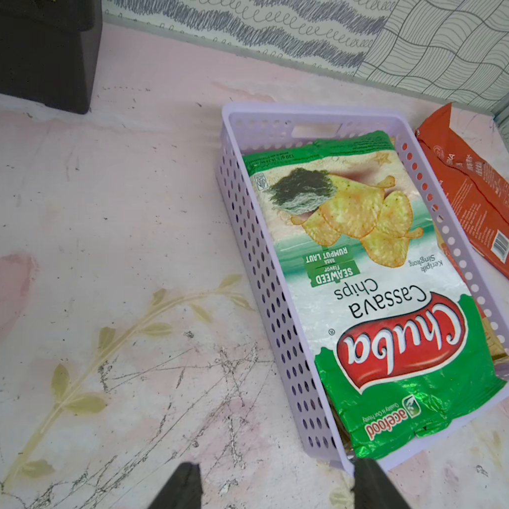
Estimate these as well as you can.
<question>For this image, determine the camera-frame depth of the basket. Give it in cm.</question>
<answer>36.9</answer>
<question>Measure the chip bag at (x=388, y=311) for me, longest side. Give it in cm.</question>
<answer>28.6</answer>
